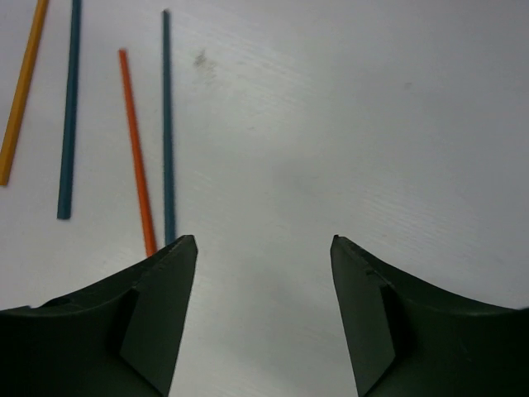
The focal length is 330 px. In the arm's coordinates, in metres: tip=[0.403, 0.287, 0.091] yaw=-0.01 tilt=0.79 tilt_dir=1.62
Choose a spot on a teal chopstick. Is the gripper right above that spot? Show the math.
Teal chopstick: at (70, 113)
Going straight down, the gripper lands at: (271, 218)
Gap right in the image ≈ -0.146 m
Gap up in the image ≈ 0.078 m
Image right, in the arm's axes = (cos(yaw), sin(yaw)) = (cos(-0.01), sin(-0.01)) = (1.000, -0.010)
Image up, in the arm's axes = (-sin(yaw), cos(yaw)) = (0.010, 1.000)
Move = gap right × image right + gap up × image up = -0.146 × (1.000, -0.010) + 0.078 × (0.010, 1.000) = (-0.145, 0.079) m
Target = tip + move = (0.403, 0.287) + (-0.145, 0.079) = (0.258, 0.366) m
Distance to move = √((-0.145)² + 0.079²) = 0.165 m
Lined up (within 0.02 m)? 0.165 ≥ 0.02, so no
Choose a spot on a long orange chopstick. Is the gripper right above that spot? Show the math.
Long orange chopstick: at (150, 237)
Going straight down, the gripper lands at: (271, 218)
Gap right in the image ≈ -0.090 m
Gap up in the image ≈ -0.014 m
Image right, in the arm's axes = (cos(yaw), sin(yaw)) = (cos(-0.01), sin(-0.01)) = (1.000, -0.010)
Image up, in the arm's axes = (-sin(yaw), cos(yaw)) = (0.010, 1.000)
Move = gap right × image right + gap up × image up = -0.090 × (1.000, -0.010) + (-0.014) × (0.010, 1.000) = (-0.090, -0.013) m
Target = tip + move = (0.403, 0.287) + (-0.090, -0.013) = (0.313, 0.274) m
Distance to move = √((-0.090)² + (-0.013)²) = 0.091 m
Lined up (within 0.02 m)? 0.091 ≥ 0.02, so no
